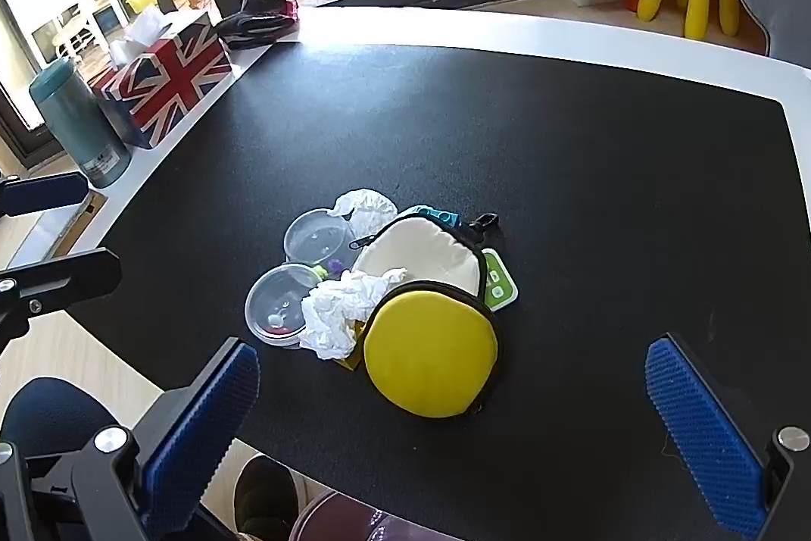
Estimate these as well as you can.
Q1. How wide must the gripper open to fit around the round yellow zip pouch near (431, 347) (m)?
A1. Approximately 0.071m.

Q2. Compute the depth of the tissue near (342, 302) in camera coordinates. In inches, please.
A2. Roughly 10.3in from the viewpoint.

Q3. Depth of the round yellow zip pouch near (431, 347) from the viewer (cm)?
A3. It's about 23.8cm away.

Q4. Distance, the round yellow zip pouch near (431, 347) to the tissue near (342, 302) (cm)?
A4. They're about 6.0cm apart.

